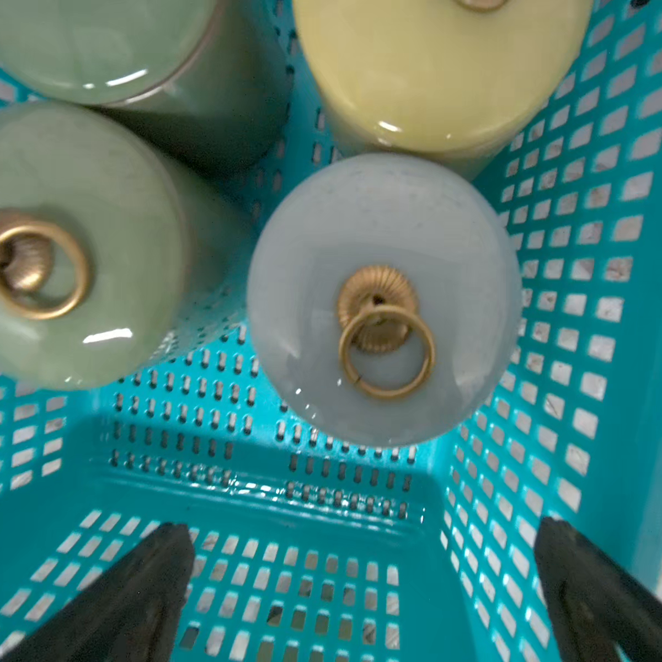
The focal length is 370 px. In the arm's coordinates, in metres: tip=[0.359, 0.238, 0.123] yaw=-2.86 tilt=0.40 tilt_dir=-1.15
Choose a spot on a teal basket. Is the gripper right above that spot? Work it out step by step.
Teal basket: pixel (364, 553)
Spot straight below the gripper: (379, 416)
Offset right in the image ≈ -0.007 m
Offset up in the image ≈ -0.064 m
Image right, in the arm's axes = (cos(yaw), sin(yaw)) = (cos(-2.86), sin(-2.86)) = (-0.961, -0.278)
Image up, in the arm's axes = (-sin(yaw), cos(yaw)) = (0.278, -0.961)
Move = offset right × image right + offset up × image up = -0.007 × (-0.961, -0.278) + (-0.064) × (0.278, -0.961) = (-0.011, 0.063) m
Target = tip + move = (0.359, 0.238) + (-0.011, 0.063) = (0.348, 0.301) m
Distance to move = √((-0.011)² + 0.063²) = 0.064 m
Lined up (within 0.02 m)? 0.064 ≥ 0.02, so no
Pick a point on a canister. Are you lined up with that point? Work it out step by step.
Canister: pixel (88, 251)
Spot straight below the gripper: (379, 416)
Offset right in the image ≈ -0.077 m
Offset up in the image ≈ 0.069 m
Image right, in the arm's axes = (cos(yaw), sin(yaw)) = (cos(-2.86), sin(-2.86)) = (-0.961, -0.278)
Image up, in the arm's axes = (-sin(yaw), cos(yaw)) = (0.278, -0.961)
Move = offset right × image right + offset up × image up = -0.077 × (-0.961, -0.278) + 0.069 × (0.278, -0.961) = (0.093, -0.045) m
Target = tip + move = (0.359, 0.238) + (0.093, -0.045) = (0.452, 0.193) m
Distance to move = √(0.093² + (-0.045)²) = 0.103 m
Lined up (within 0.02 m)? 0.103 ≥ 0.02, so no
